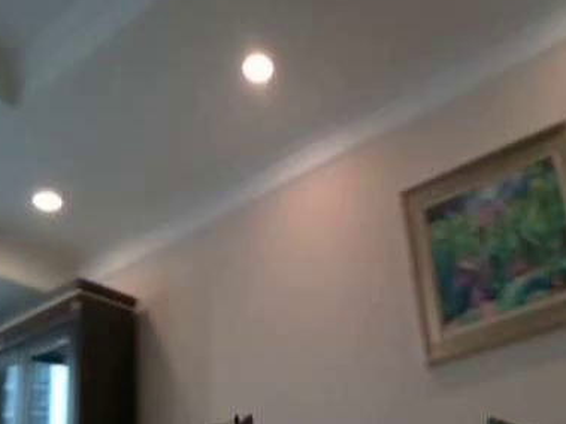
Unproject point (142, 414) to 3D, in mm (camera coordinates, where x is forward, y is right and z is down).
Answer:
(2897, -819, 895)

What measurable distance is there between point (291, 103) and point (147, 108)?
2.316ft

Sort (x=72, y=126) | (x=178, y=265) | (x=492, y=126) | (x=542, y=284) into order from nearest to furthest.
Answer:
(x=542, y=284) < (x=492, y=126) < (x=72, y=126) < (x=178, y=265)

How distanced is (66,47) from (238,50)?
0.729 m

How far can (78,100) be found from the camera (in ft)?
7.972

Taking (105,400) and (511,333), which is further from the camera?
(105,400)

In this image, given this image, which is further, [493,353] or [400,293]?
[400,293]

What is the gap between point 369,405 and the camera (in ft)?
7.052

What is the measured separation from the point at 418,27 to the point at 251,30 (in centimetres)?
75.3

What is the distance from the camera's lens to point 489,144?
216.7 centimetres

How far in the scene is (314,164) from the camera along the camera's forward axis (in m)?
2.685

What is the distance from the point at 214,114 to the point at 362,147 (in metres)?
0.766

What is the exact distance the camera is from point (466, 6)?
214.7 centimetres

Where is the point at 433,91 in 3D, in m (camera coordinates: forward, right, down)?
(2.382, 0.750, -0.448)

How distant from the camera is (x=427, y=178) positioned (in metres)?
2.266

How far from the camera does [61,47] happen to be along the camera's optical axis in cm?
227.6

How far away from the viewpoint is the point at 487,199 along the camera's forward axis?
6.824ft

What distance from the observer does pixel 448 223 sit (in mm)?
2153

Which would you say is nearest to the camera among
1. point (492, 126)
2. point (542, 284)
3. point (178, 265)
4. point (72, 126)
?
point (542, 284)

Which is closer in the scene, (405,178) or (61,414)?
(405,178)

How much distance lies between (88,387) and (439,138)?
6.849 ft

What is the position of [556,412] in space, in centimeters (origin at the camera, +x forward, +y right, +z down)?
(173.0, 106.0, 58.1)

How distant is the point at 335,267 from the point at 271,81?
75.3 centimetres
